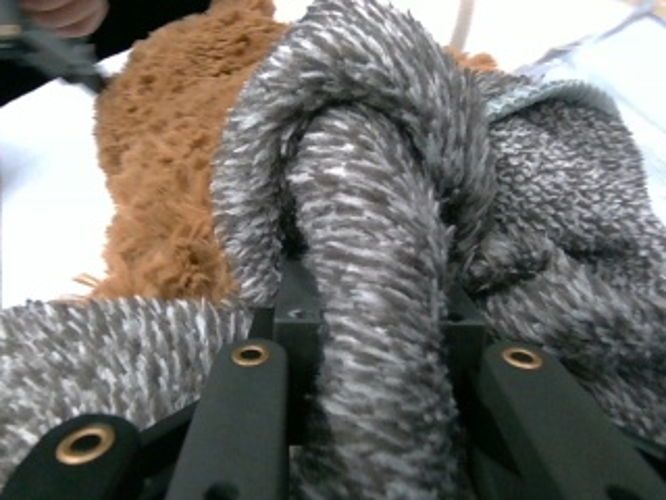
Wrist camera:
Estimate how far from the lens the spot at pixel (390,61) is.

8.4cm.

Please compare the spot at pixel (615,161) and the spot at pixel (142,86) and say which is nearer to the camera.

The spot at pixel (615,161).

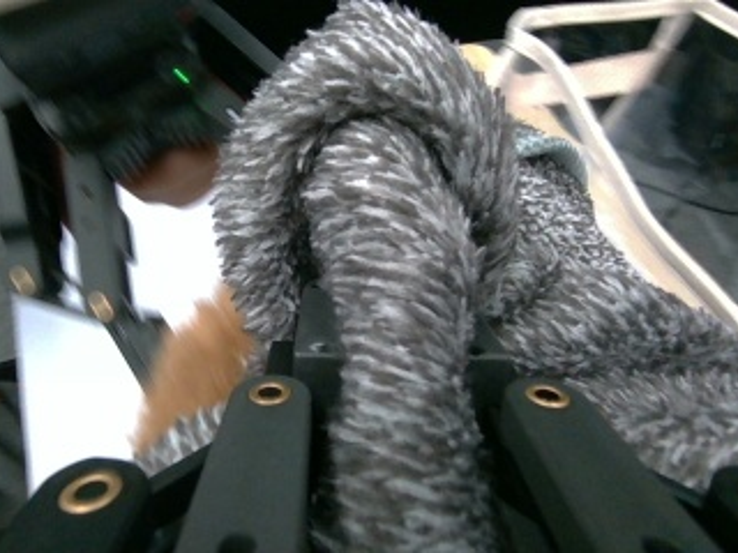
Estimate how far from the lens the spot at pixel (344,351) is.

8.1cm.

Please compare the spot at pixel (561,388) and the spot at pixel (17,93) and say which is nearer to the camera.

The spot at pixel (561,388).

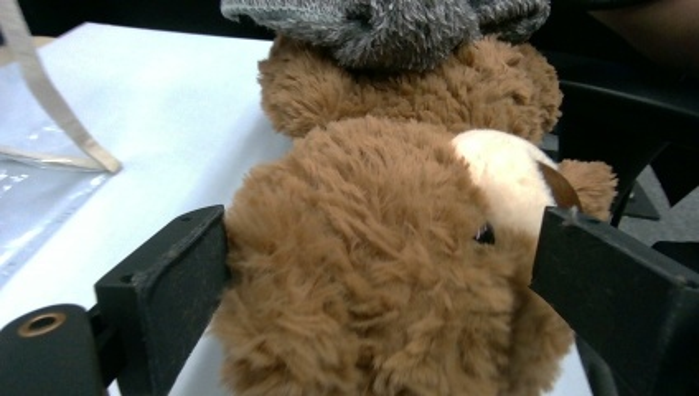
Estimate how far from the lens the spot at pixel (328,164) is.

10.5cm.

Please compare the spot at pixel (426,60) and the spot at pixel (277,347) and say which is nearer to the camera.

The spot at pixel (277,347).

